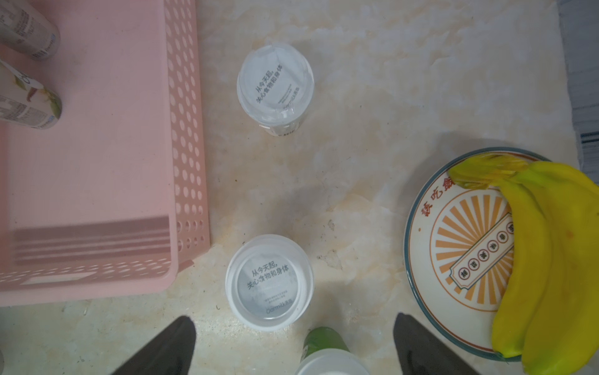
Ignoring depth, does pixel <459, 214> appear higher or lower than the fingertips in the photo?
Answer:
Higher
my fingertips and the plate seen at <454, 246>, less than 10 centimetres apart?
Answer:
No
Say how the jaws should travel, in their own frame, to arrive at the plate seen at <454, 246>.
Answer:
Right by 17.0 centimetres / down by 5.7 centimetres / forward by 12.1 centimetres
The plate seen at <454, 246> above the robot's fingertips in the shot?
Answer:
Yes
